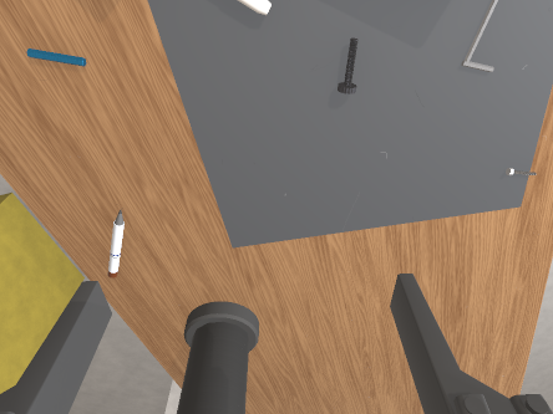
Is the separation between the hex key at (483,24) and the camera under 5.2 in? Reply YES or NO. NO
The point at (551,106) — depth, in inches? The point at (551,106) sits about 11.7 in away.
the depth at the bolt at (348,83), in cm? Depth: 27.7 cm.
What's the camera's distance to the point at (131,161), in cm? 32.8 cm or so.
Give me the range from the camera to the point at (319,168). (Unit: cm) Maybe 33.2 cm.
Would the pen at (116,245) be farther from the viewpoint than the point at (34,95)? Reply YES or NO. YES
